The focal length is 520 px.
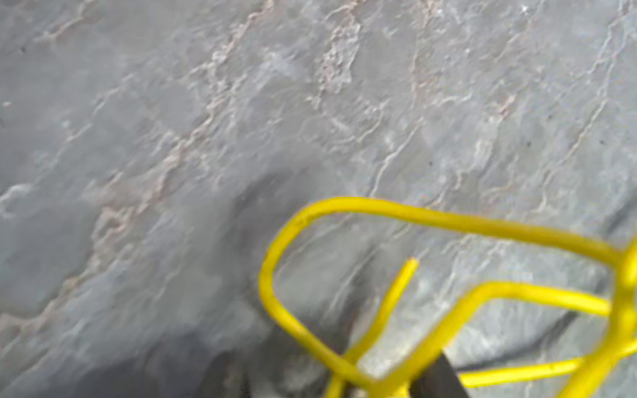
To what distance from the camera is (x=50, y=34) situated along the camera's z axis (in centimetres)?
10.3

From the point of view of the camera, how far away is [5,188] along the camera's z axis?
3.84 inches

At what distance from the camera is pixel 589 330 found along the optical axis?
5.66 inches

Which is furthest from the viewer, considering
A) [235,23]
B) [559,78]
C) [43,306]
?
[559,78]

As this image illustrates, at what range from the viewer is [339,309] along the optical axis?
11.9 cm

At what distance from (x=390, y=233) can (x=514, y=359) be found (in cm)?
4.1

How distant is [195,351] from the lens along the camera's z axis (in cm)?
10.7

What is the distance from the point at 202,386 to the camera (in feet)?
0.291

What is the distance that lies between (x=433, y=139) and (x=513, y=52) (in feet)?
0.136

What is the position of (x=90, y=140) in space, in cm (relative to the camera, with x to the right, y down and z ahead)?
(-4.5, -1.1, 10.4)

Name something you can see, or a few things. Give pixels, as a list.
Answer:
- yellow cable [625,280]

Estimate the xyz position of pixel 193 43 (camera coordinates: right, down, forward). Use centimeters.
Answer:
(-2.8, -3.3, 11.4)

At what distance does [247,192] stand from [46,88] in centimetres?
4.5

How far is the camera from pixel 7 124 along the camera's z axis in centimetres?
9.9

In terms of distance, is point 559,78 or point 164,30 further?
point 559,78

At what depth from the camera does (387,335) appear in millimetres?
122

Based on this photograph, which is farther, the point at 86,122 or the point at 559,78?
the point at 559,78
